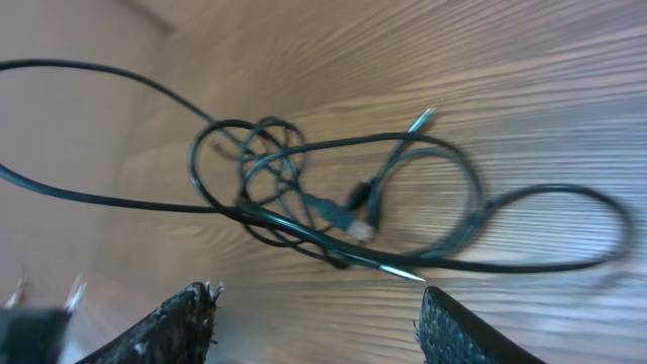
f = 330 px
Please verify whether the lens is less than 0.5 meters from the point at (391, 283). Yep.
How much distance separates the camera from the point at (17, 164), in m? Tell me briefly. Roughly 0.706 meters.
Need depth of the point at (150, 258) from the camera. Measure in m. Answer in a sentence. It's 0.584 meters away.
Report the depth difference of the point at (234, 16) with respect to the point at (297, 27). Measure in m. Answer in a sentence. I'd say 0.168 meters.
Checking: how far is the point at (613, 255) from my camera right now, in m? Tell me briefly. Maybe 0.200 meters.
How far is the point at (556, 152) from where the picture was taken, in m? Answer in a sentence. I'd say 0.235 meters.
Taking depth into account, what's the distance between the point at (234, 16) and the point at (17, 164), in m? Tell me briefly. About 0.574 meters apart.
